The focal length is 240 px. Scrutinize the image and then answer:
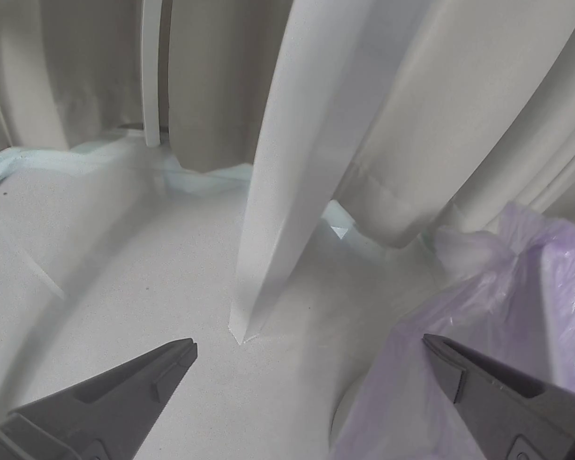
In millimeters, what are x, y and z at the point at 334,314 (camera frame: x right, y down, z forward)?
(60, 110, 304)

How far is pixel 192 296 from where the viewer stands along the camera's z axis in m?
0.269

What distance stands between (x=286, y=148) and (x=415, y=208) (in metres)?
0.293

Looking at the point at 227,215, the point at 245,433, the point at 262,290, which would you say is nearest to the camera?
the point at 262,290

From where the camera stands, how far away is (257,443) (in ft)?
0.629

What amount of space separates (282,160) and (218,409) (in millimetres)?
245

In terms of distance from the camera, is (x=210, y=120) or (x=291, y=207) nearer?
(x=291, y=207)

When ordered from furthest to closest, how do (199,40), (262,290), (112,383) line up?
(199,40), (262,290), (112,383)

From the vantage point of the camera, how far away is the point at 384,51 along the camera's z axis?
0.160 feet

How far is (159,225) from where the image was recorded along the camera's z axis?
313 mm

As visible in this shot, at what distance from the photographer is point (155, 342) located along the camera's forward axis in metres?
0.226

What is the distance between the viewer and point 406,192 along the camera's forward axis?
1.000 ft

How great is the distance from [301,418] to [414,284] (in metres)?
0.274

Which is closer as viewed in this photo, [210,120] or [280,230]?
[280,230]

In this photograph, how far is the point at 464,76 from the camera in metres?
0.193

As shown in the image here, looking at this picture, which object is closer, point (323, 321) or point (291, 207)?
point (291, 207)

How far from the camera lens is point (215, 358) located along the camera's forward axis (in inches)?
9.24

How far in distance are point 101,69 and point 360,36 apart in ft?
1.375

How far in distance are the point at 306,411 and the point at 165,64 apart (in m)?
0.496

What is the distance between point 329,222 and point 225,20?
1.068 feet

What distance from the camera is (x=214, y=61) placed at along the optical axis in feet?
0.813

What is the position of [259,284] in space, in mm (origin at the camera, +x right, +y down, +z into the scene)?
(-16, 31, 138)

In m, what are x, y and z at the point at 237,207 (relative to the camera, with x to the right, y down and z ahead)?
(-0.078, -0.034, 0.372)
